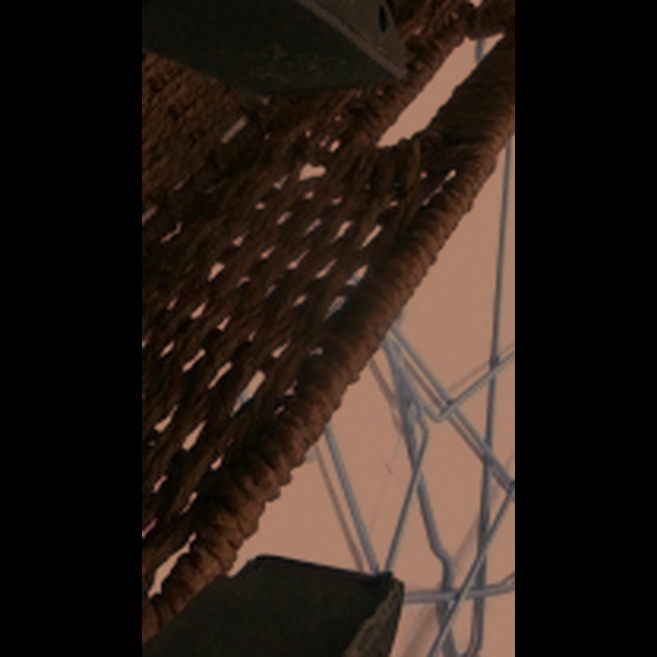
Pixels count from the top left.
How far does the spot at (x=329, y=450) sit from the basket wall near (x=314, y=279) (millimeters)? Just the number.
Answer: 160
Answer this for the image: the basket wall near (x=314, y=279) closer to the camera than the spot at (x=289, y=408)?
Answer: no
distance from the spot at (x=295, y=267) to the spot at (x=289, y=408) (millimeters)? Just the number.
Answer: 51
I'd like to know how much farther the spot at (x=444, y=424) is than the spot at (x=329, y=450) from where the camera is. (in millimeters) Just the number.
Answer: 66
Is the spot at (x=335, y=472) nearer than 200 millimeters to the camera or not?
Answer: no
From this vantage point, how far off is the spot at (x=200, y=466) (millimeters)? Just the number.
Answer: 140
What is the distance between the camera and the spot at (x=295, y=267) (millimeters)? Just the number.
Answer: 181
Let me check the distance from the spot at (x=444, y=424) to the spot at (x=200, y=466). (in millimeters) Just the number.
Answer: 261
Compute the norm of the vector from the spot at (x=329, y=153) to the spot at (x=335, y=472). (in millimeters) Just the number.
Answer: 163
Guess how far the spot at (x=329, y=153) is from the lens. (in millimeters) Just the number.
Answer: 216
